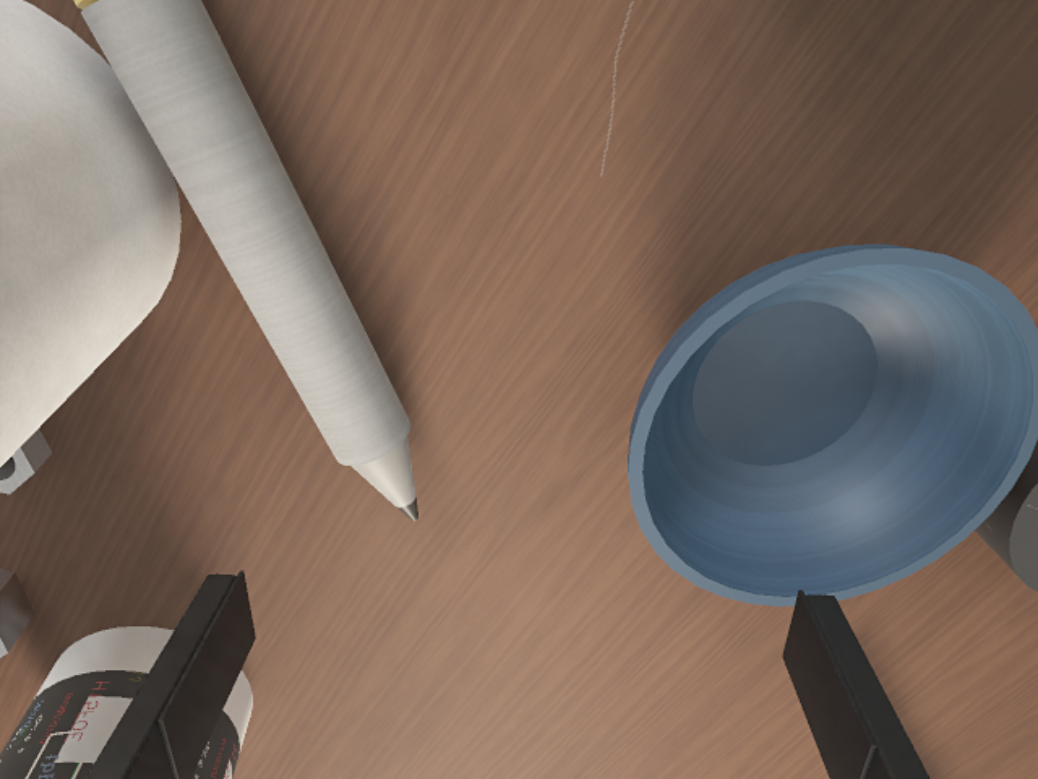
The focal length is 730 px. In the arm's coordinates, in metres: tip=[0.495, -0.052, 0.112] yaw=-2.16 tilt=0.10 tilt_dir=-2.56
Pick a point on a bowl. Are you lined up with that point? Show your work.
Bowl: pixel (834, 422)
Spot straight below the gripper: (503, 436)
Gap right in the image ≈ 0.081 m
Gap up in the image ≈ 0.005 m
Image right, in the arm's axes = (cos(yaw), sin(yaw)) = (cos(-2.16), sin(-2.16)) = (-0.556, -0.831)
Image up, in the arm's axes = (-sin(yaw), cos(yaw)) = (0.831, -0.556)
Move = gap right · image right + gap up · image up = 0.081 · (-0.556, -0.831) + 0.005 · (0.831, -0.556) = (-0.041, -0.070) m
Target = tip + move = (0.495, -0.052) + (-0.041, -0.070) = (0.454, -0.122) m
Length of the move = √((-0.041)² + (-0.070)²) = 0.081 m
Lined up (within 0.02 m)? 0.081 ≥ 0.02, so no
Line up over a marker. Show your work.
Marker: pixel (258, 228)
Spot straight below the gripper: (503, 436)
Gap right in the image ≈ -0.047 m
Gap up in the image ≈ 0.058 m
Image right, in the arm's axes = (cos(yaw), sin(yaw)) = (cos(-2.16), sin(-2.16)) = (-0.556, -0.831)
Image up, in the arm's axes = (-sin(yaw), cos(yaw)) = (0.831, -0.556)
Move = gap right · image right + gap up · image up = -0.047 · (-0.556, -0.831) + 0.058 · (0.831, -0.556) = (0.074, 0.007) m
Target = tip + move = (0.495, -0.052) + (0.074, 0.007) = (0.569, -0.045) m
Length of the move = √(0.074² + 0.007²) = 0.074 m
Lined up already (within 0.02 m)? 0.074 ≥ 0.02, so no
